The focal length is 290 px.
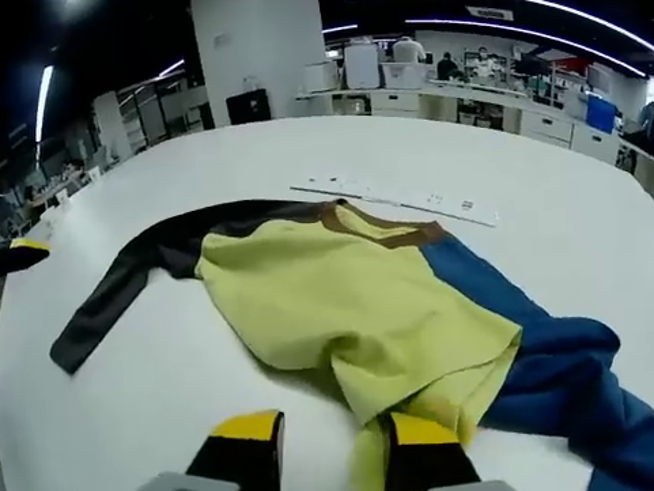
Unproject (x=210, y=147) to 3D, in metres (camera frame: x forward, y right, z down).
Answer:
(0.891, -0.398, -0.347)

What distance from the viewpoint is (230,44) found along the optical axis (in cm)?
222.1

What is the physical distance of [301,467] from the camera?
11.9 cm

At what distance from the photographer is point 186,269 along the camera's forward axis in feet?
0.92

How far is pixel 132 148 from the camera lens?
184.38 inches

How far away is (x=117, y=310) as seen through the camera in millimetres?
246

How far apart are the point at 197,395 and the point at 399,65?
2304mm

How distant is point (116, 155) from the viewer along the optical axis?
431.6 centimetres

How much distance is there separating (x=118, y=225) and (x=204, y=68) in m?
2.95

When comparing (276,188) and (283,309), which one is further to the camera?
(276,188)

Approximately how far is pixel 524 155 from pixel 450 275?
50.1cm

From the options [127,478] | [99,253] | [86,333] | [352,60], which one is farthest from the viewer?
[352,60]

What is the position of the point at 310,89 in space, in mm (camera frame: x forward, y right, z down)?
(2293, -145, -1410)

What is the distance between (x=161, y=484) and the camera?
44 mm

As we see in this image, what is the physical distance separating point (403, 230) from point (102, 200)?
35.83 inches

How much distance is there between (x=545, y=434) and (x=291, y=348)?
0.556ft

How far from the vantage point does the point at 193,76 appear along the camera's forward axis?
2.72 metres

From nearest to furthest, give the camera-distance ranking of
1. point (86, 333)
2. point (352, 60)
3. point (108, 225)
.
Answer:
1. point (86, 333)
2. point (108, 225)
3. point (352, 60)

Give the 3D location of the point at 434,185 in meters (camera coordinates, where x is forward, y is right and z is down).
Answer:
(0.386, 0.153, -0.089)

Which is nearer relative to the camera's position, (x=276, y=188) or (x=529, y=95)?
(x=276, y=188)

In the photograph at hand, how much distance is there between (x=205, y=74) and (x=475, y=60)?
4626mm

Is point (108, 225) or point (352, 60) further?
point (352, 60)

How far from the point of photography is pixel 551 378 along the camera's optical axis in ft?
0.40
